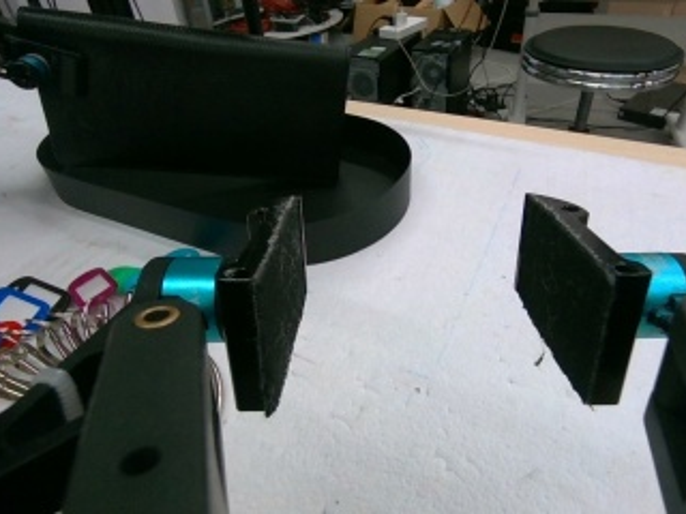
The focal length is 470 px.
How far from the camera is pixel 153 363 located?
0.065 meters

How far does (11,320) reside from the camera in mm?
255

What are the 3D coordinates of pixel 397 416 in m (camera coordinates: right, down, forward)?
(0.023, 0.067, 0.193)

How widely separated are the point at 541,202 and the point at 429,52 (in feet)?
5.614

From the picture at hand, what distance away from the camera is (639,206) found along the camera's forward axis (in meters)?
0.292

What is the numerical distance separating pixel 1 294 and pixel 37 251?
47 millimetres

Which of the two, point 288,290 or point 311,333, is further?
point 311,333

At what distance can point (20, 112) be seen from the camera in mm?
515

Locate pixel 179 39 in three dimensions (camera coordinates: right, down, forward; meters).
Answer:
(-0.098, -0.130, 0.285)

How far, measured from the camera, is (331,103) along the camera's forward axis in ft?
0.998

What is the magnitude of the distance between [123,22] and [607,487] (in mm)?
344

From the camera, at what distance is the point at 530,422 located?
185 mm

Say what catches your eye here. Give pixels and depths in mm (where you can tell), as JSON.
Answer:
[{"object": "wallet", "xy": [187, 97], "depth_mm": 307}, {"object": "tray", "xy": [376, 198]}]

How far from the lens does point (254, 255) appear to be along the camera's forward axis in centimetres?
8.6

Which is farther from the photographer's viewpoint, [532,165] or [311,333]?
[532,165]

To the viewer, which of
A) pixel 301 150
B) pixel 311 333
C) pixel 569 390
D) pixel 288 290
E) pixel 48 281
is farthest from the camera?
pixel 301 150

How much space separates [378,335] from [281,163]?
0.161 m

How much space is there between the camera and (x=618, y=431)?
178 millimetres
